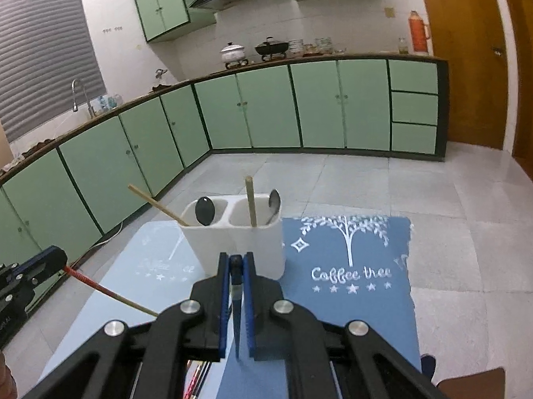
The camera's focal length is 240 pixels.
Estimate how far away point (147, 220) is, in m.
1.632
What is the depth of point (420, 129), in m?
1.304
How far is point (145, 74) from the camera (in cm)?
217.8
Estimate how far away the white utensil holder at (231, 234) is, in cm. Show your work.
Actual span ≈ 13.9 cm
Edge pixels: (187, 240), (282, 236)
Span in pixels = √((282 - 187)² + (240 - 236)²) = 95 px
Distance = focal length · actual span / span in pixels = 240 · 13.9 / 95 = 35.1 cm
